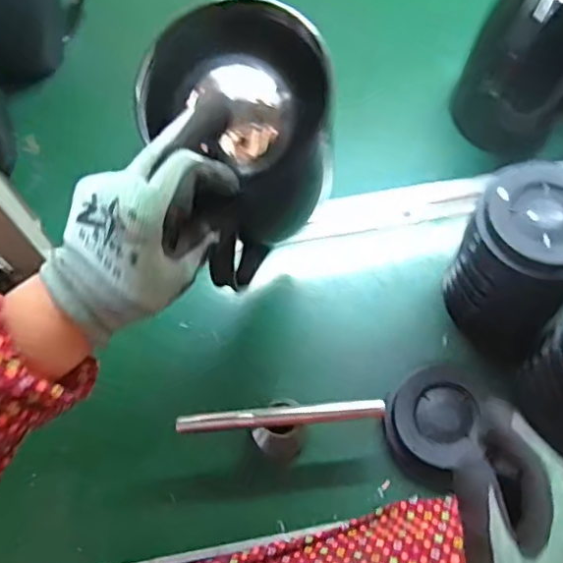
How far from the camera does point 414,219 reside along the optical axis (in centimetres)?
72.2

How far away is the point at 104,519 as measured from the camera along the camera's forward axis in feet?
1.85

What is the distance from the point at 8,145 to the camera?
71.6 centimetres

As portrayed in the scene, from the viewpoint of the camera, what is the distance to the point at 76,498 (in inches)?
22.30

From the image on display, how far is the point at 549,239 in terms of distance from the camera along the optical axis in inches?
21.64

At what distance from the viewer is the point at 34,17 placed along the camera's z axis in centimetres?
72.9

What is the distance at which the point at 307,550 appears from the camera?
0.48 meters

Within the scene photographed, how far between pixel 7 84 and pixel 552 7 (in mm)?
588

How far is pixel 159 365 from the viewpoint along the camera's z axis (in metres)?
0.64

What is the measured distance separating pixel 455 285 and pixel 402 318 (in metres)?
0.07

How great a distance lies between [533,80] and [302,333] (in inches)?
14.26

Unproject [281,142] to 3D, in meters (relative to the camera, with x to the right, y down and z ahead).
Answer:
(0.000, -0.089, 0.424)

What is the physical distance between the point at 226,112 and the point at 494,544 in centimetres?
31.1

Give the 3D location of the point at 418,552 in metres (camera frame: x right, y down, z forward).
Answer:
(0.115, 0.229, 0.451)

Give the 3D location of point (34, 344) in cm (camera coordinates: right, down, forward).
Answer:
(-15.2, 4.2, 35.7)

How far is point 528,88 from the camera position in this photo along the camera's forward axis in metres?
0.67
